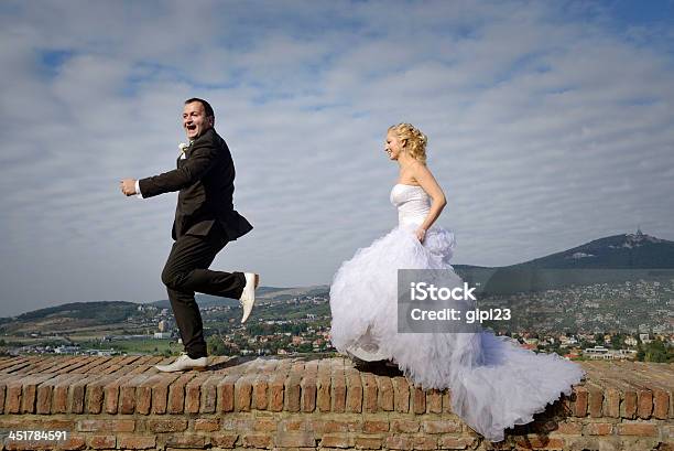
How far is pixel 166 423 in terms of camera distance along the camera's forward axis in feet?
11.9

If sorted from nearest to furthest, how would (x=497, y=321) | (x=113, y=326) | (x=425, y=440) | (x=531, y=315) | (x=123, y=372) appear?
(x=425, y=440)
(x=123, y=372)
(x=497, y=321)
(x=531, y=315)
(x=113, y=326)

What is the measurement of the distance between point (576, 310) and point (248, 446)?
5548mm

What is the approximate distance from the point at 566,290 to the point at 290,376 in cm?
509

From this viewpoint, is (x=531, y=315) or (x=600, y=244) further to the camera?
(x=600, y=244)

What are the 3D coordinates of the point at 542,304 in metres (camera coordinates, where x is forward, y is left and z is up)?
(7.05, -2.75, -1.06)

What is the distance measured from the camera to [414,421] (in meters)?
3.57

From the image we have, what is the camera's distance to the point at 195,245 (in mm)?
4328

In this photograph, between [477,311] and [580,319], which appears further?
[580,319]

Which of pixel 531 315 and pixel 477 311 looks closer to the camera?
pixel 477 311

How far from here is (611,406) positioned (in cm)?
358

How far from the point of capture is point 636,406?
358 cm

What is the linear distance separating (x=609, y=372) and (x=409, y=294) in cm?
204

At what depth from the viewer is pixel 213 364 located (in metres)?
4.55

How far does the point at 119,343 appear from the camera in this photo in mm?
8156

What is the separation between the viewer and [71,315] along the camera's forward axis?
11070 mm

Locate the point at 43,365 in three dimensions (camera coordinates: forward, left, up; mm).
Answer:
(4652, 2596, -1237)

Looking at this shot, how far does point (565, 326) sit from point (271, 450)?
4912 mm

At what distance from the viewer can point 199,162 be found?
13.8 ft

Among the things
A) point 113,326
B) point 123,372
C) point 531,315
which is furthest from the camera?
point 113,326

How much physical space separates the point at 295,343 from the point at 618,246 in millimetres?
7975

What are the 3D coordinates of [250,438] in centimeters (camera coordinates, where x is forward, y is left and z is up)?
(360, 59, -145)

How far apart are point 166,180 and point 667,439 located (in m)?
4.07
